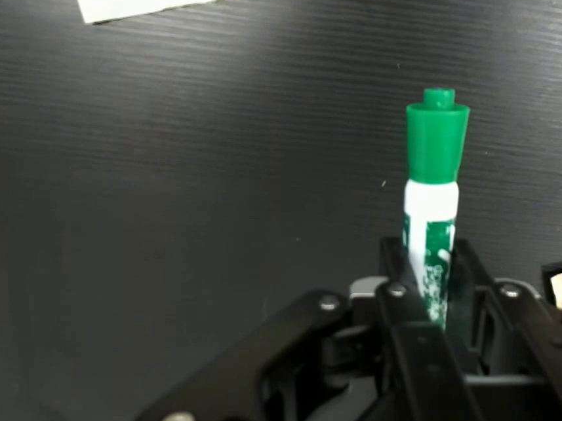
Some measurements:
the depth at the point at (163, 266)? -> Around 11.3 inches
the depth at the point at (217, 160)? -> Around 10.3 inches
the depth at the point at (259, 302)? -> Around 11.5 inches
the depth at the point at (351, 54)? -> Around 9.2 inches
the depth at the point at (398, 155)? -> Around 9.9 inches
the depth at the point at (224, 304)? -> Around 11.6 inches
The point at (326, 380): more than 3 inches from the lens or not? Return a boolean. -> True
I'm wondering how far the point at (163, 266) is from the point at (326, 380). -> Around 7.3 inches
